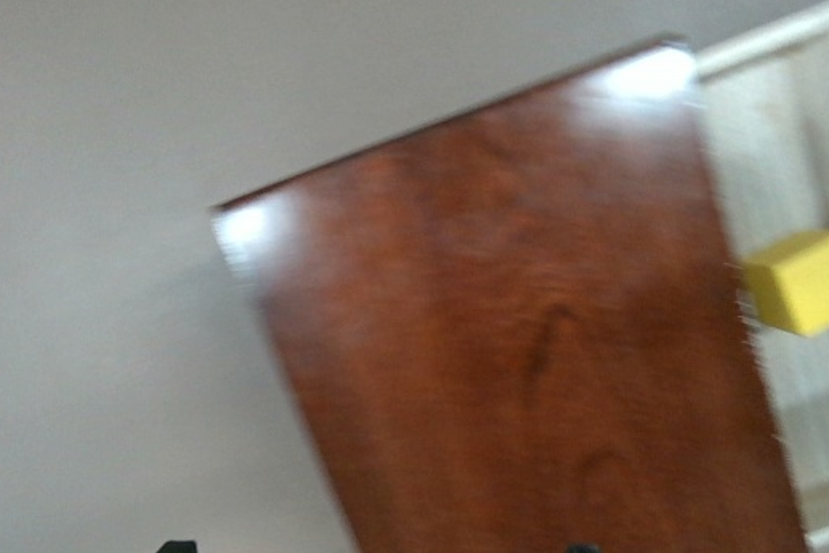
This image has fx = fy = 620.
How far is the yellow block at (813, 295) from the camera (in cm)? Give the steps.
Real size ≈ 6.3 cm
Edges: (792, 237), (825, 327)
Size in pixels = √((825 - 792)² + (327 - 237)²) = 96 px
Distance from the camera = focal length × real size / size in pixels = 620 × 6.3 / 96 = 40.7 cm
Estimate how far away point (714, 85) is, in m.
0.406
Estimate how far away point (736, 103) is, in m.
0.407
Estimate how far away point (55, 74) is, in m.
0.523
